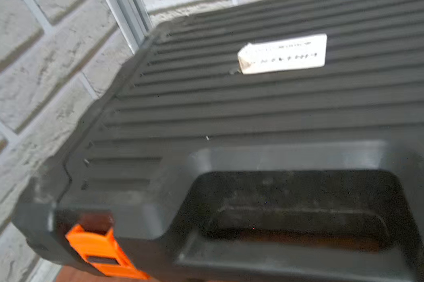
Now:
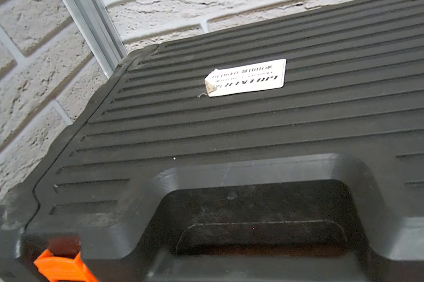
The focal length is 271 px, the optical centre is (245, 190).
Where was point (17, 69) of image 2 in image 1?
[44, 38]
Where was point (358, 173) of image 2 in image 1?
[411, 164]
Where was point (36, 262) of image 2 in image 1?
[68, 236]
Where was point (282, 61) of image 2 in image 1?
[323, 37]
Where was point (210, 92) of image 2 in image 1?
[244, 69]
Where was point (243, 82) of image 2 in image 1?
[279, 59]
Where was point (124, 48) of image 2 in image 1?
[149, 19]
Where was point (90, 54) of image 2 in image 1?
[115, 24]
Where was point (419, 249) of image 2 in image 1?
out of view
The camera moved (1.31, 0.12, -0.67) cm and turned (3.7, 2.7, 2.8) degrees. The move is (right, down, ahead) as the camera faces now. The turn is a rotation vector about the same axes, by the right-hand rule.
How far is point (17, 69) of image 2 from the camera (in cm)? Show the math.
Same point in image 1: (44, 38)
Lens distortion: small, but non-square pixels can throw off triangulation
Estimated depth ~ 29.5 cm
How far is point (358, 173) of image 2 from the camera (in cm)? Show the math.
Same point in image 1: (411, 164)
Lens distortion: small
Corrected for the turn = (411, 164) rotated by (-3.7, -2.7, -2.8) degrees = (392, 175)
Disparity in x = 392 - 358 = 34 px
Pixels from centre = 392 - 245 = 147 px
Depth = (focal length * move right - pixels from centre * move ahead) / disparity = (271 * 1.31 - 147 * (-0.67)) / 34 = (355.01 - (-98.49)) / 34 = 453.5 / 34 = 13.3 cm
